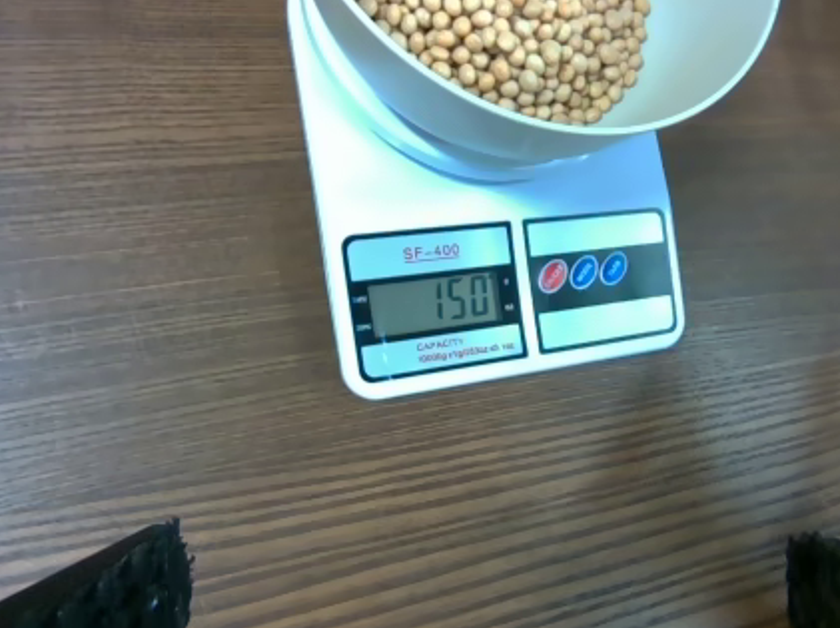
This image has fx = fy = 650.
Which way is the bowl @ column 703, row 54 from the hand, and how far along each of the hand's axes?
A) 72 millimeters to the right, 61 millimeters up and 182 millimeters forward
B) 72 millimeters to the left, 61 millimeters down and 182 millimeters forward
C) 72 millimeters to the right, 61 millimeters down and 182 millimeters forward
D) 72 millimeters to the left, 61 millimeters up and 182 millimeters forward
A) 72 millimeters to the right, 61 millimeters up and 182 millimeters forward
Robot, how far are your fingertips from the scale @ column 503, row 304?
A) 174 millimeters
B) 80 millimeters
A) 174 millimeters
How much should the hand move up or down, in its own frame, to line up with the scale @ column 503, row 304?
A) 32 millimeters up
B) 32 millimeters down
B) 32 millimeters down
